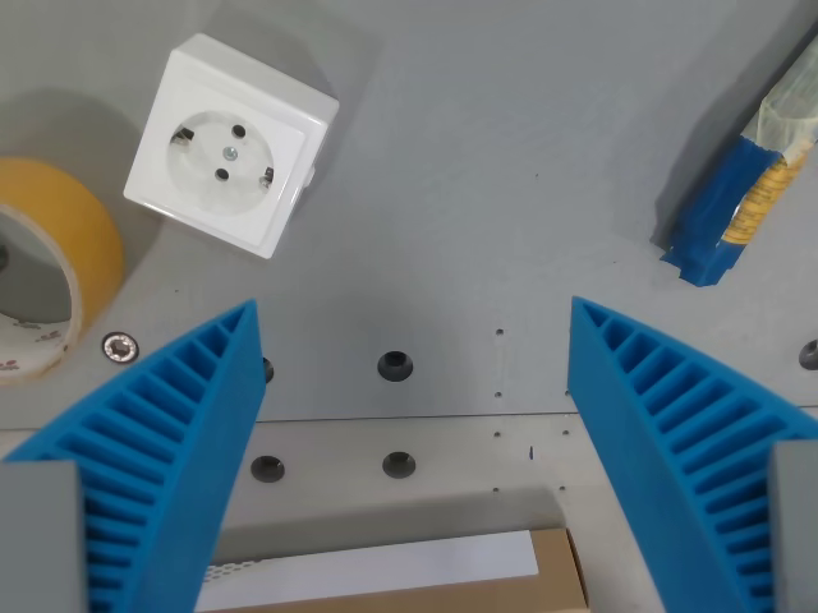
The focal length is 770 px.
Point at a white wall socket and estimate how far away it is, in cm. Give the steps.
Location: (234, 134)
Edge pixels: (193, 227), (264, 64)
Size in the image = sqrt((264 - 193)^2 + (227 - 64)^2) = 178 px
Physical size ≈ 7.2 cm
Depth = focal length * physical size / size in the image = 770 * 7.2 / 178 = 31.1 cm
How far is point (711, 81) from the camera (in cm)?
33.1
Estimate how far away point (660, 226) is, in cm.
36.0
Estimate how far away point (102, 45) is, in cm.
32.1
